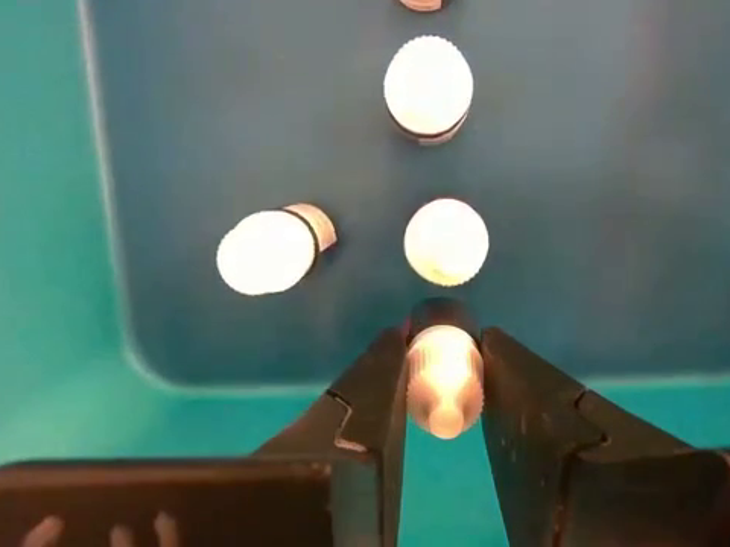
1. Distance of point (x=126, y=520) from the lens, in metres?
0.035 metres
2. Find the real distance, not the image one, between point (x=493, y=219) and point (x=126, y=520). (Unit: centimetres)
11.6 centimetres
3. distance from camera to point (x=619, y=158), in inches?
5.0 inches
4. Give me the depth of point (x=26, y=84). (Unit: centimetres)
12.3 centimetres
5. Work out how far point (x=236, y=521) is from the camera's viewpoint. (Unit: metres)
0.035 metres
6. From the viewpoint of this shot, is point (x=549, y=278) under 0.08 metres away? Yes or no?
No
